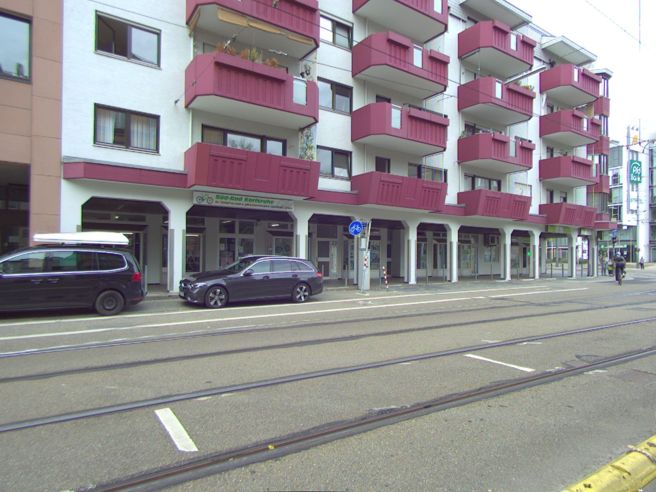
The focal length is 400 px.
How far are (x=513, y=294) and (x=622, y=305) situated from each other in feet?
11.3

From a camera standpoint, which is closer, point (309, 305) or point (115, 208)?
point (309, 305)

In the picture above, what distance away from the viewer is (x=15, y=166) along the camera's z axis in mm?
11682

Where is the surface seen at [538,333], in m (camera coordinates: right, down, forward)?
(3.89, 1.57, 7.70)

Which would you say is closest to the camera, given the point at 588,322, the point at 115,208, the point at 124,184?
the point at 588,322

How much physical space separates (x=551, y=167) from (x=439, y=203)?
11408 millimetres

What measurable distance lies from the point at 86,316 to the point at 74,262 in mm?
1388

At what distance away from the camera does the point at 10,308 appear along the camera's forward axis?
951 cm

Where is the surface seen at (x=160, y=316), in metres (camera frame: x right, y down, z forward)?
(-3.88, 1.57, 9.16)

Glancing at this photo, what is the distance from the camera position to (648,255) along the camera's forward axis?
7578cm

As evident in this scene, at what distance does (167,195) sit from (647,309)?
14455 millimetres

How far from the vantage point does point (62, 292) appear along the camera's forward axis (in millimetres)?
9478

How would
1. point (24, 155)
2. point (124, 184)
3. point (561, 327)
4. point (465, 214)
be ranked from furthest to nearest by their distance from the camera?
point (465, 214) → point (124, 184) → point (24, 155) → point (561, 327)

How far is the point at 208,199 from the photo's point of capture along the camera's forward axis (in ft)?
46.0

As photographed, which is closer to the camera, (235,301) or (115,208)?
(235,301)

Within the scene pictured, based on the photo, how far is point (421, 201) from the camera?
18.8 meters

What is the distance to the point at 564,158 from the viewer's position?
85.0 ft

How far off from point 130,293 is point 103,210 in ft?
22.9

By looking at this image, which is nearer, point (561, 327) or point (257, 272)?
point (561, 327)

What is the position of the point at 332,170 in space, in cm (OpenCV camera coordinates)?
(22, -359, 2009)

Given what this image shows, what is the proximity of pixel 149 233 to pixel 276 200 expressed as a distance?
18.9 feet

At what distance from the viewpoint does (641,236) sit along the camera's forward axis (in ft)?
249

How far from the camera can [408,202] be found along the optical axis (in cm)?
1830
